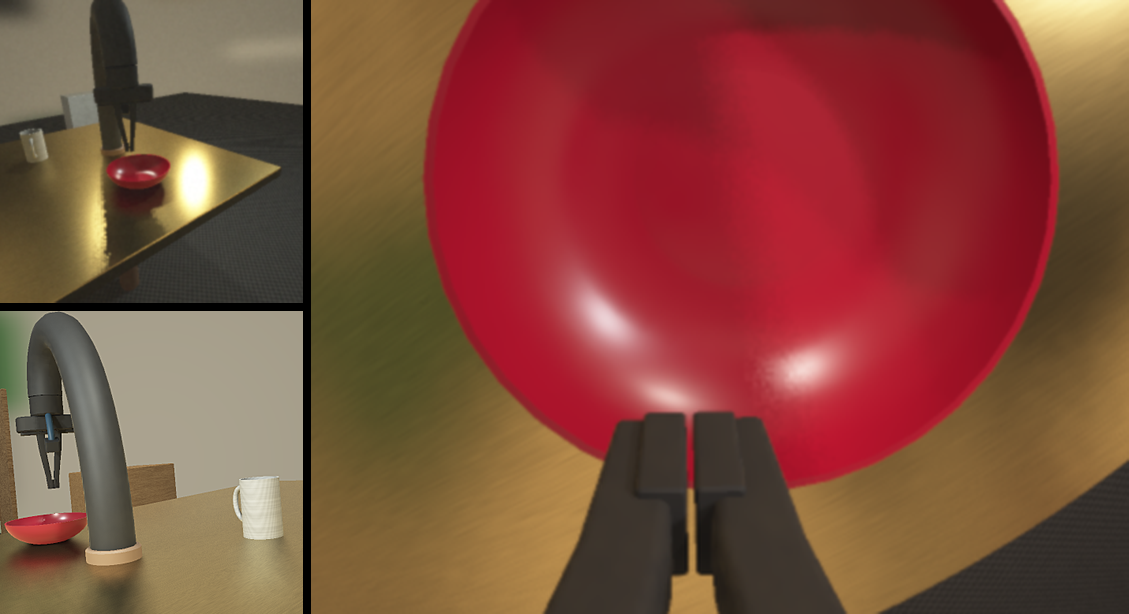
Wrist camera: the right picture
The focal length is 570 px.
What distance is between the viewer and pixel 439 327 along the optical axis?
0.19m

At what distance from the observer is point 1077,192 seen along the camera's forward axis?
0.19 m

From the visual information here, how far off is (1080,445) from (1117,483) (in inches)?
48.68

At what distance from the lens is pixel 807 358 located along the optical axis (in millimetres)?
187

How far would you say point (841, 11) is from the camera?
154 millimetres

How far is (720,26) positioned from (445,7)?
0.09 meters

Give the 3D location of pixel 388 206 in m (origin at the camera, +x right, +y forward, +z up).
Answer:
(-0.115, 0.173, 0.035)

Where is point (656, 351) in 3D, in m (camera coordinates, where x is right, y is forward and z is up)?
(-0.020, 0.183, -0.014)

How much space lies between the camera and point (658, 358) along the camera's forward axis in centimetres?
18.2

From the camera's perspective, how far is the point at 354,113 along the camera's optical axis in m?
0.16

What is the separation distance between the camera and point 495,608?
0.23m

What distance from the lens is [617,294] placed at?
18.0 centimetres

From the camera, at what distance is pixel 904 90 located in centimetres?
16.4

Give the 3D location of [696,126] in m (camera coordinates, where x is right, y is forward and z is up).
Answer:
(-0.007, 0.170, 0.056)
